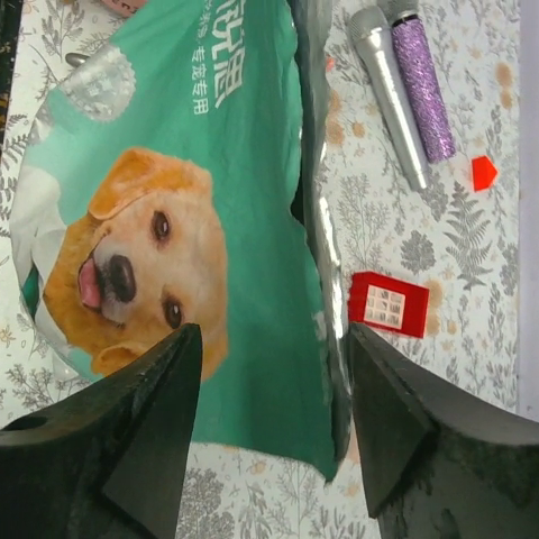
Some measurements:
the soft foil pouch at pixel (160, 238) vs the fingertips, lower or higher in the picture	higher
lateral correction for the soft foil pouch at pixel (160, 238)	left
